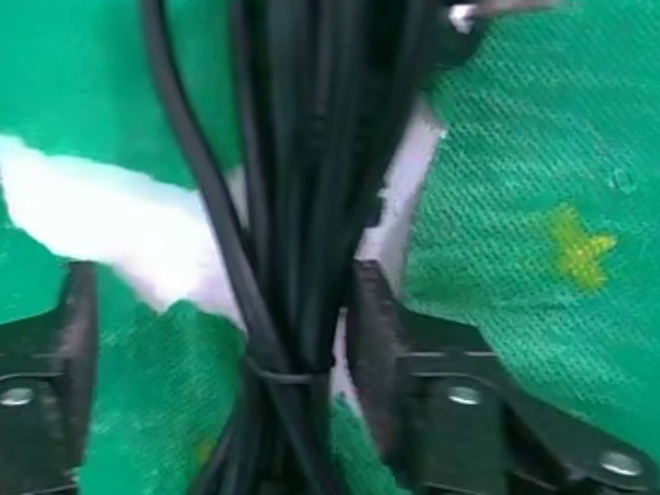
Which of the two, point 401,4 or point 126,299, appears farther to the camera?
point 126,299

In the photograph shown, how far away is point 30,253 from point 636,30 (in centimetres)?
14.2

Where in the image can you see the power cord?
[277, 158]

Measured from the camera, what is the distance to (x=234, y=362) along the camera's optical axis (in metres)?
0.187

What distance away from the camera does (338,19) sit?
14.2 centimetres

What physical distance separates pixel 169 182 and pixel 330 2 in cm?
5.5

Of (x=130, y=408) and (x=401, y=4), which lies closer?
(x=401, y=4)

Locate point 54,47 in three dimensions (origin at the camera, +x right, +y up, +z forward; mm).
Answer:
(-60, 44, 170)

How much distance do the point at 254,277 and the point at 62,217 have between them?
0.051 meters

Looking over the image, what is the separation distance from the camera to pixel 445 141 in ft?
0.591

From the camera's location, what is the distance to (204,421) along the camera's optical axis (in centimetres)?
19.0

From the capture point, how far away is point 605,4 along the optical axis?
0.176m

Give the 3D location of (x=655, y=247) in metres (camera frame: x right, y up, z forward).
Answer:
(0.064, 0.000, 0.179)

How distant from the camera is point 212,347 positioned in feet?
0.612

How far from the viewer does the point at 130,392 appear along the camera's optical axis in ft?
0.616

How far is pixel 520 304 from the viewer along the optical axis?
0.180 meters
